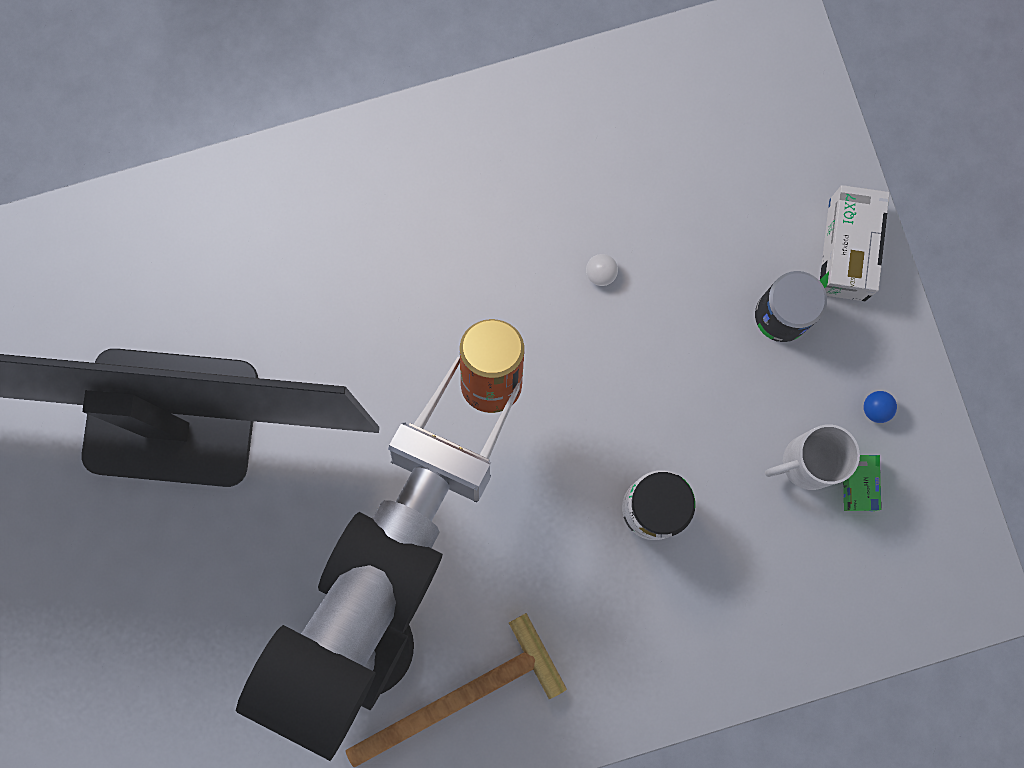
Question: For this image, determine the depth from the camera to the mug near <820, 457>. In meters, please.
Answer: 1.81

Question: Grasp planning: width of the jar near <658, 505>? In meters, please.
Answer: 0.09

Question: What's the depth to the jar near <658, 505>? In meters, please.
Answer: 1.68

